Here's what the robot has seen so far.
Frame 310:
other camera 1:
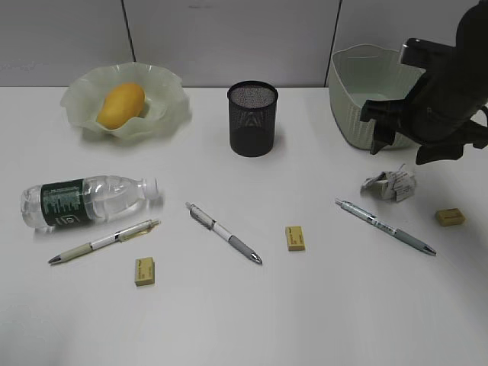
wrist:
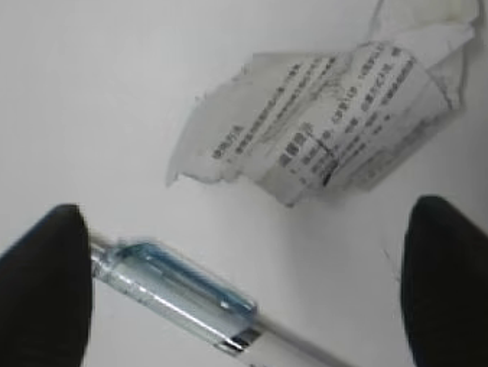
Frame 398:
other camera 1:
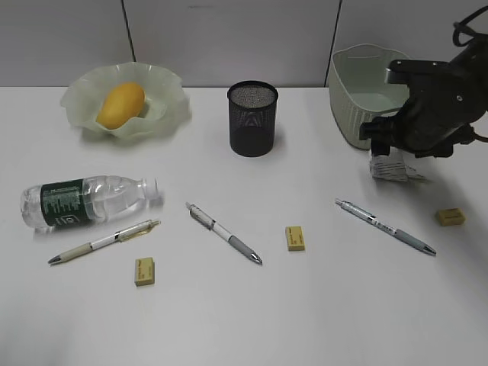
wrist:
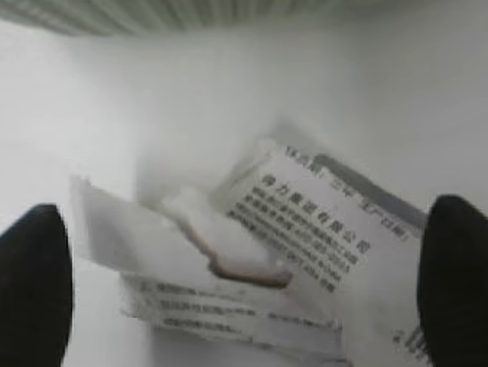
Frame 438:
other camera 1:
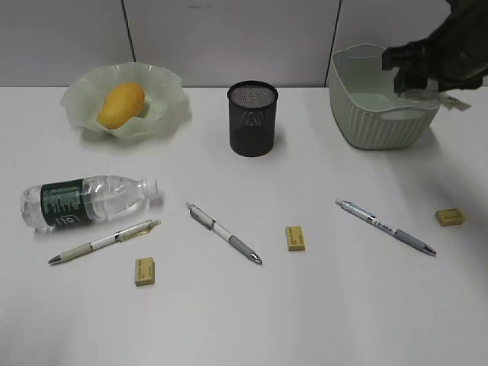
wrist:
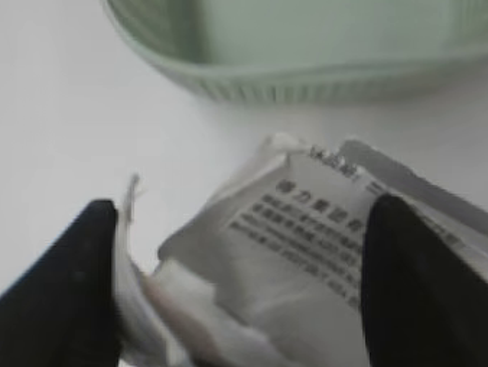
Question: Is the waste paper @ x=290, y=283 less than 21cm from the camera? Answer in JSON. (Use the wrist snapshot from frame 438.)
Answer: {"estimate": true}

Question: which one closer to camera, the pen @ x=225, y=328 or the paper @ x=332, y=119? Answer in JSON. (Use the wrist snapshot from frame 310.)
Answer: {"estimate": "paper"}

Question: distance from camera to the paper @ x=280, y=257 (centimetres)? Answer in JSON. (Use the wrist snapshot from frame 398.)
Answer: {"estimate_cm": 16.1}

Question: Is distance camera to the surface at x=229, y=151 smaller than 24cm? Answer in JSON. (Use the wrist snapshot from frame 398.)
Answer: {"estimate": true}

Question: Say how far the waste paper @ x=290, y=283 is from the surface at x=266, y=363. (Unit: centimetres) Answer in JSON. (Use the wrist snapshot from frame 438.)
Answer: {"estimate_cm": 1.4}

